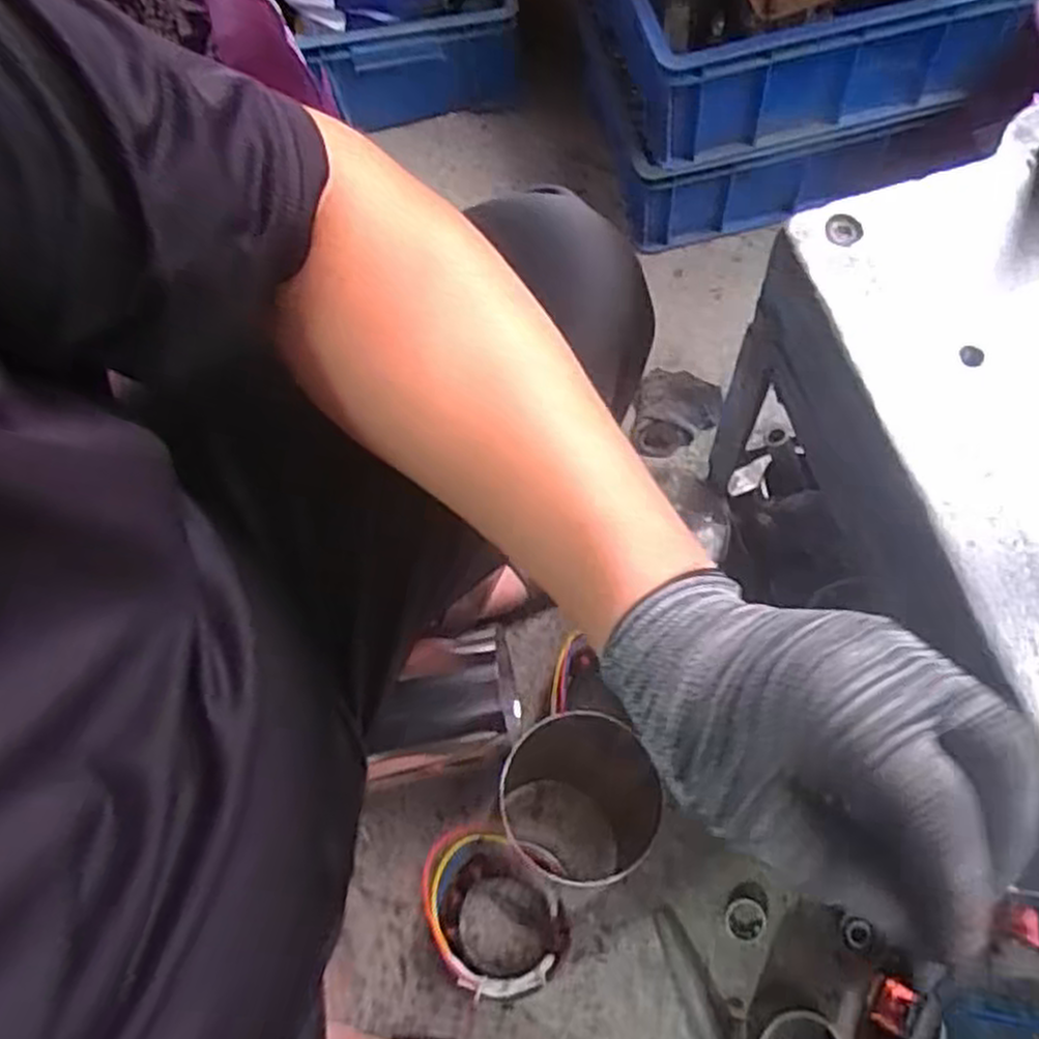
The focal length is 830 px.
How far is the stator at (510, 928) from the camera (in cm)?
71.2
